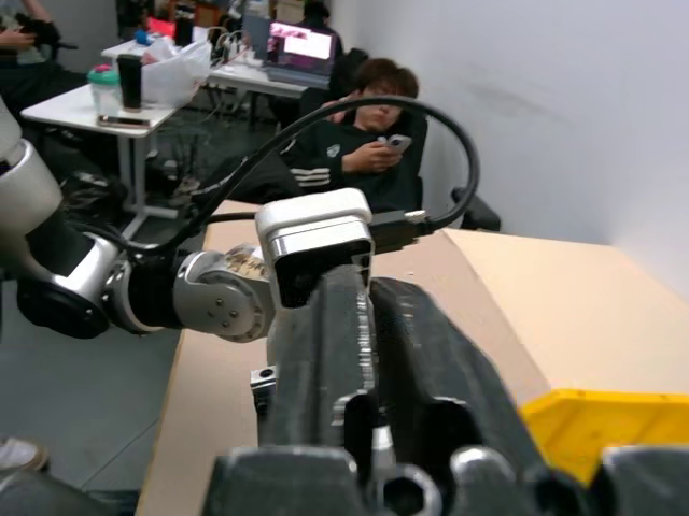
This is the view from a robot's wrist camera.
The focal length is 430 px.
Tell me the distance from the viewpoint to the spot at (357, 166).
130.9 centimetres.
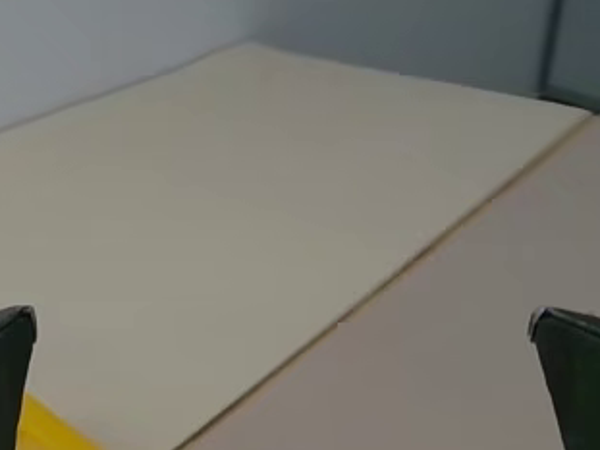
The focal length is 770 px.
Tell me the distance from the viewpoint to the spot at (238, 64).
85.8 centimetres.
